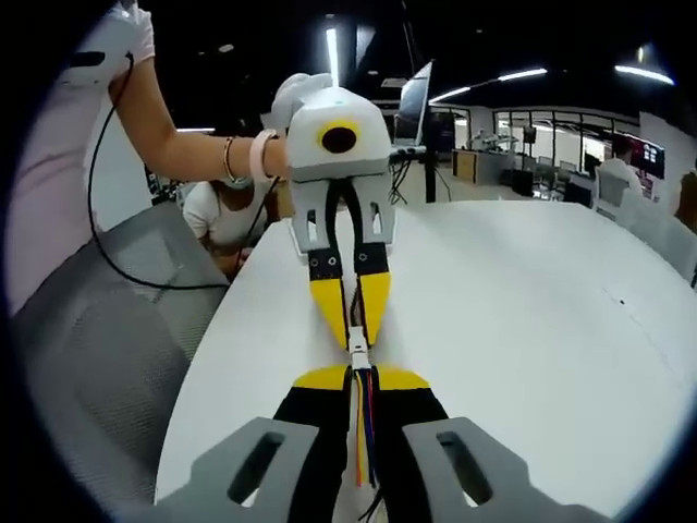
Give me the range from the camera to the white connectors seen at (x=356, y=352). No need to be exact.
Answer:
The distance from the camera to the white connectors seen at (x=356, y=352) is 13 cm.
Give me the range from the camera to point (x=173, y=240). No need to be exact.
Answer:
The distance from the camera to point (x=173, y=240) is 25 cm.
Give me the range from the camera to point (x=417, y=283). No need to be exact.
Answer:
The distance from the camera to point (x=417, y=283) is 28 cm.
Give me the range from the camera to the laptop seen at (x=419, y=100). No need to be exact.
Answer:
The distance from the camera to the laptop seen at (x=419, y=100) is 48 cm.
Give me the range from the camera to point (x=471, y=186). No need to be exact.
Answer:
The distance from the camera to point (x=471, y=186) is 404 cm.
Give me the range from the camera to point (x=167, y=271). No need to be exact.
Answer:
The distance from the camera to point (x=167, y=271) is 23 cm.
